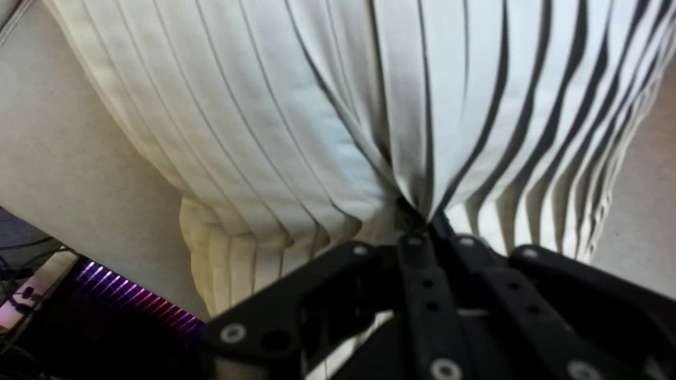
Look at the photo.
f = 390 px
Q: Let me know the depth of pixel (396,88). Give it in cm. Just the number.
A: 14.0
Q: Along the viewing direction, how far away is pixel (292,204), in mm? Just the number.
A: 168
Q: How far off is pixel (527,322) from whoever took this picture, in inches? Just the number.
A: 3.3
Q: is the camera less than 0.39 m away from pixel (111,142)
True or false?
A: True
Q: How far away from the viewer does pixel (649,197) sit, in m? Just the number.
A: 0.337
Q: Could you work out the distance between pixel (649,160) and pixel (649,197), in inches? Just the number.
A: 1.6
